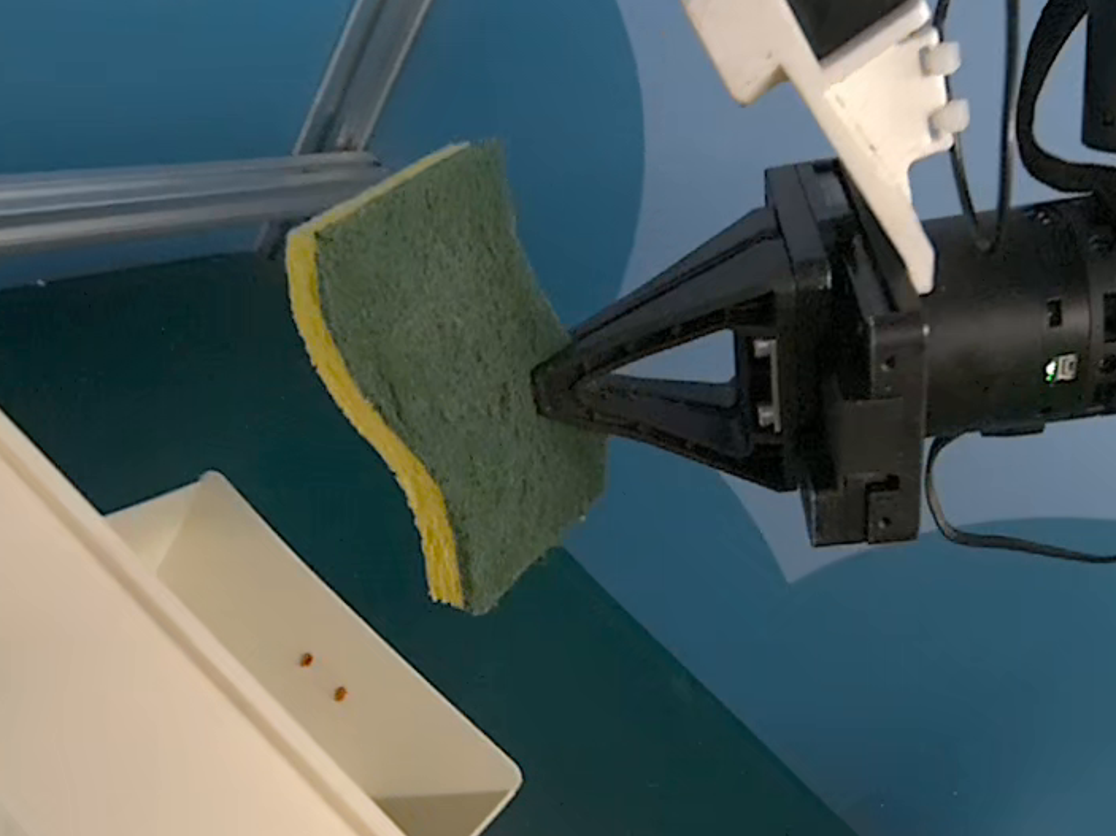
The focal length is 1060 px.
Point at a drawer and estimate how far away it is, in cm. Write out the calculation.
Position in the image: (440, 778)
Edges: (168, 495), (485, 827)
Size in the image = √((485 - 168)² + (827 - 495)²) = 459 px
Physical size ≈ 18.4 cm
Distance = focal length · physical size / size in the image = 1060 · 18.4 / 459 = 42.5 cm
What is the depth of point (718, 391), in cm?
30.9
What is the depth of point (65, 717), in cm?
23.6
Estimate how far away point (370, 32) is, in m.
0.760
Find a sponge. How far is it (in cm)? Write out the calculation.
Position in the image: (456, 373)
Edges: (380, 185), (521, 576)
Size in the image = √((521 - 380)² + (576 - 185)²) = 416 px
Physical size ≈ 10.9 cm
Distance = focal length · physical size / size in the image = 1060 · 10.9 / 416 = 27.8 cm
